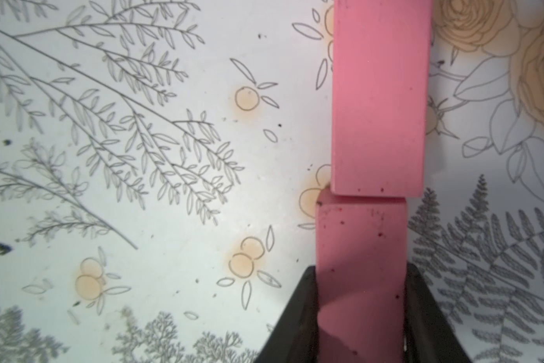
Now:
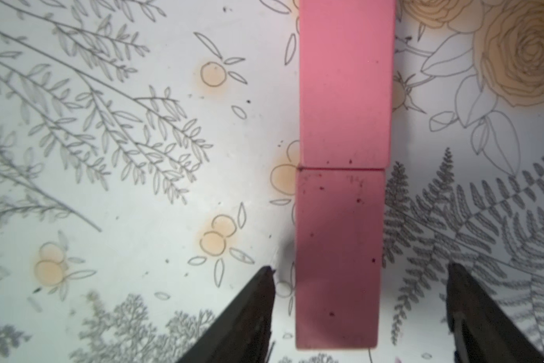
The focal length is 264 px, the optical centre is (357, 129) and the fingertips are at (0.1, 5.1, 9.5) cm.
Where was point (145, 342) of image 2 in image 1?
[173, 361]
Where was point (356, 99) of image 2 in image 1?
[389, 126]
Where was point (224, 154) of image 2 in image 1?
[255, 176]
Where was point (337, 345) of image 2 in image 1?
out of view
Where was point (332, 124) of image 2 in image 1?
[364, 151]
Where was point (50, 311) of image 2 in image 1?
[87, 324]
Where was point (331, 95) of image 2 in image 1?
[363, 122]
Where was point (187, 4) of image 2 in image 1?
[225, 31]
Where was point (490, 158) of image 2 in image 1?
[528, 186]
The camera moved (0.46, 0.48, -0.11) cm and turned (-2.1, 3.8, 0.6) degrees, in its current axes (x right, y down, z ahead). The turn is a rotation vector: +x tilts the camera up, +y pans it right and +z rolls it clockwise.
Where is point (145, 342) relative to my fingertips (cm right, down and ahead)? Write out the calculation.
In image 1: (173, 361)
Lens distortion: small
Without the rotation = (173, 361) rotated by (2.1, -3.8, -0.6) degrees = (155, 357)
Parallax in y = 357 - 342 = 15 px
Pixels from centre = 357 - 129 = 228 px
Depth = (focal length * move down - pixels from centre * move ahead) / parallax = (264 * 0.48 - 228 * (-0.11)) / 15 = (126.72 - (-25.08)) / 15 = 151.8 / 15 = 10.1 cm
Right of the camera ≈ -8.2 cm
Down from the camera ≈ 7.6 cm
Offset = (right, down, depth) - fingertips = (-8.2, 7.6, 10.1) - (0.1, 5.1, 9.5) = (-8.3, 2.5, 0.6) cm
Is that point where the fingertips would close? no
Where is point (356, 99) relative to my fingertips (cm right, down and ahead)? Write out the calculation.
In image 1: (389, 126)
Lens distortion: small, but non-square pixels can throw off triangulation
Estimated depth ≈ 8.2 cm
Right of the camera = (x - centre x) * depth / focal length = (356 - 357) * 8.2 / 264 = 0.0 cm
Down from the camera = (y - centre y) * depth / focal length = (99 - 129) * 8.2 / 264 = -0.9 cm
Offset = (right, down, depth) - fingertips = (0.0, -0.9, 8.2) - (0.1, 5.1, 9.5) = (-0.1, -6.0, -1.3) cm
Is that point where the fingertips would close? no
